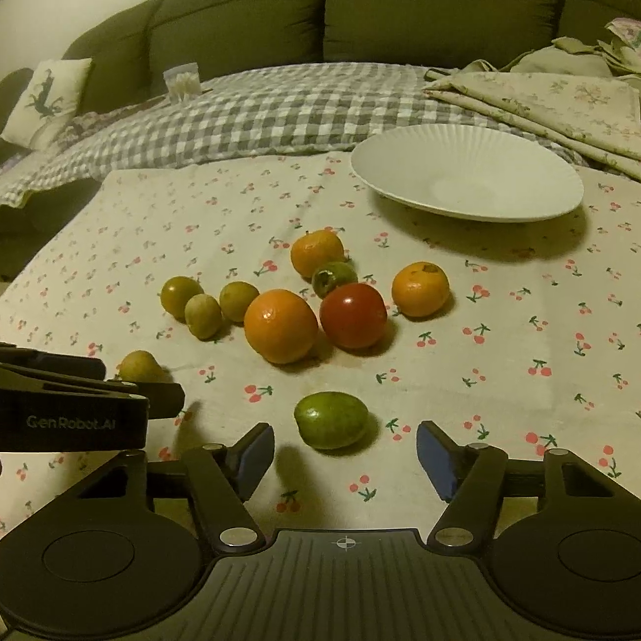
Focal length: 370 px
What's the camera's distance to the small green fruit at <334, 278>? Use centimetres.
The camera is 21.7 centimetres from the small green fruit at <334, 278>.
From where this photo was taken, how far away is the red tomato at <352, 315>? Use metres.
Maybe 0.196 metres.
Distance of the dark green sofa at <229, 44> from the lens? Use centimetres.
Somewhere near 72.1 centimetres.
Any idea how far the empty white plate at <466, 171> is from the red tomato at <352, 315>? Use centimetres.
About 24.3 centimetres.
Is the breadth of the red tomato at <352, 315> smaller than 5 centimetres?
yes
